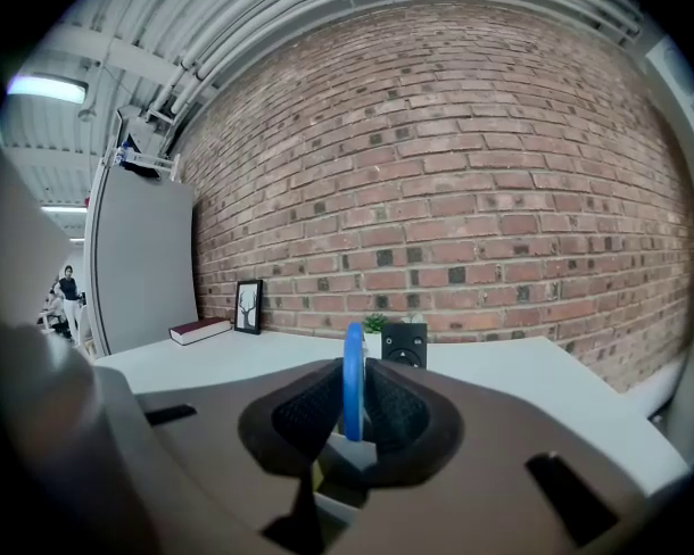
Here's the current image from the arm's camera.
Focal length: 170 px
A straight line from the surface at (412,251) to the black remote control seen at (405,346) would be 32 cm long.
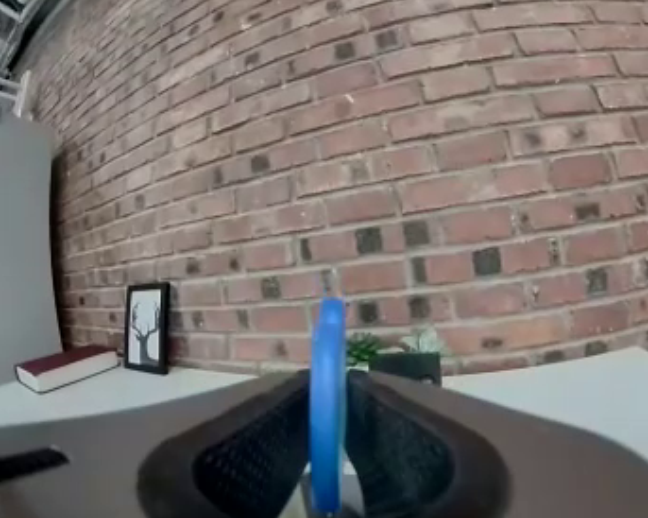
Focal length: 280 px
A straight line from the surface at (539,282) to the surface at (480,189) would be 17 cm long.
